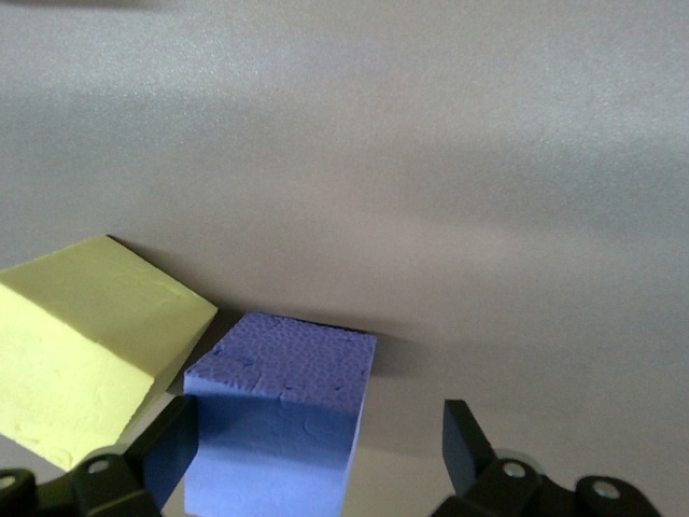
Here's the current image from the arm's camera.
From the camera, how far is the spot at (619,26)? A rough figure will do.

15 cm

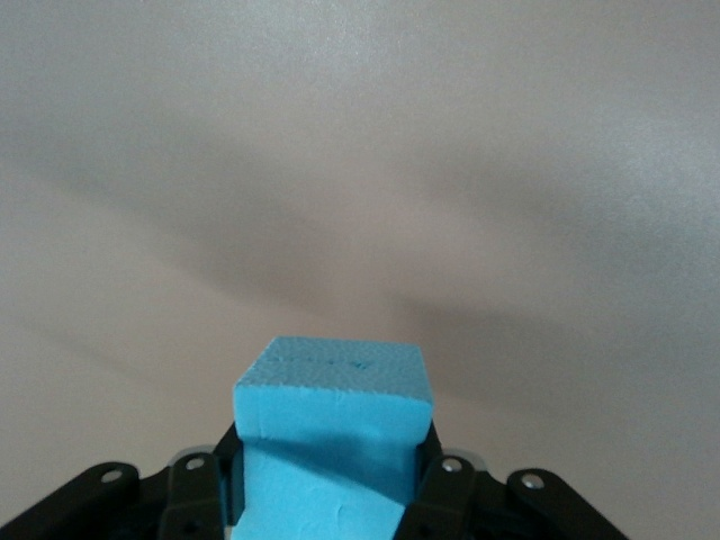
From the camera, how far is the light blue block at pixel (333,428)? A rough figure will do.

12 cm

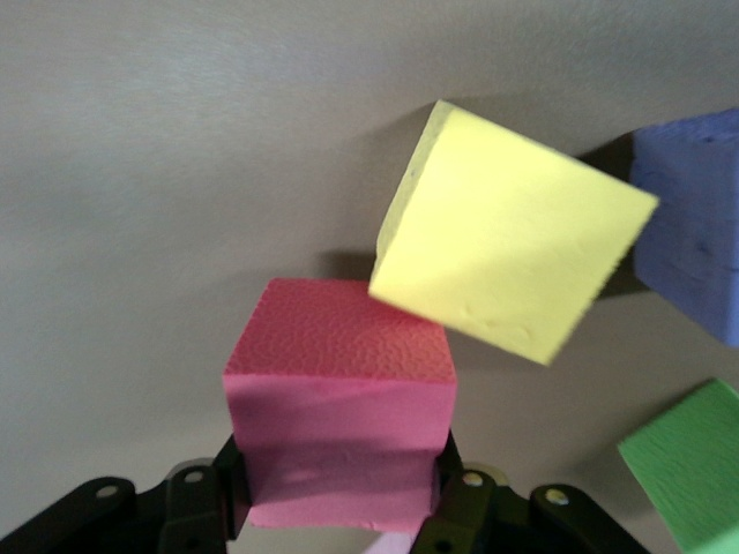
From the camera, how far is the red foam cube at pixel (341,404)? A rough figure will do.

12 cm

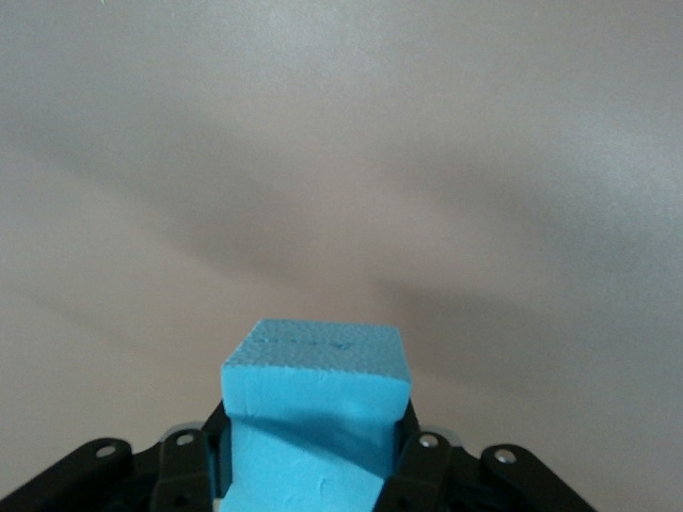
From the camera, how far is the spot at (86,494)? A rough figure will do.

10 cm

